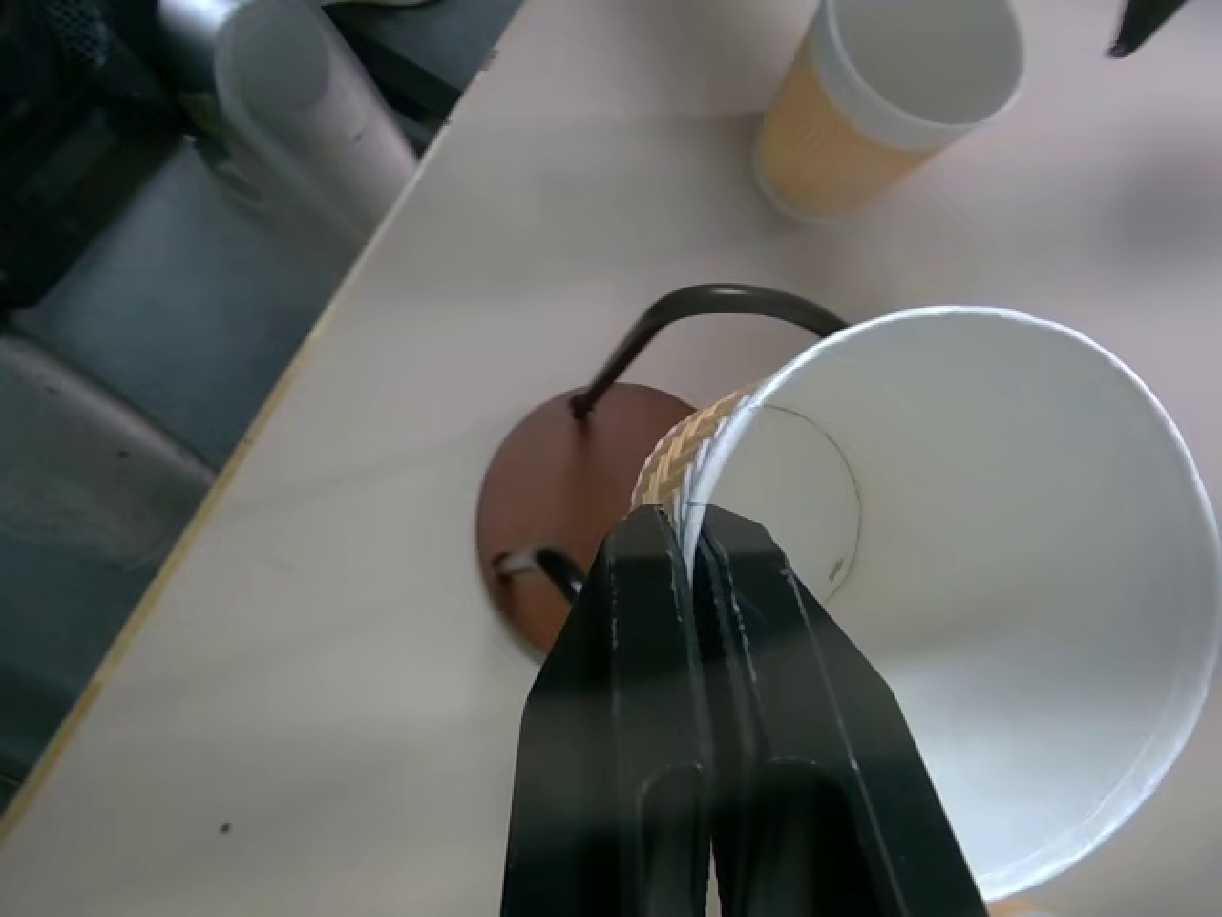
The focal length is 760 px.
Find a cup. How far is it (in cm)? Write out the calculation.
Pixel: (829, 128)
Edge pixels: (770, 109), (1003, 109)
Size in the image = 1003 - 770 = 233 px
Real size ≈ 7.9 cm
Distance from the camera = focal length * real size / size in the image = 760 * 7.9 / 233 = 25.8 cm
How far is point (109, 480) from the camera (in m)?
0.407
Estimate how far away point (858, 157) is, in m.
0.264
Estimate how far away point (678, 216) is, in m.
0.307
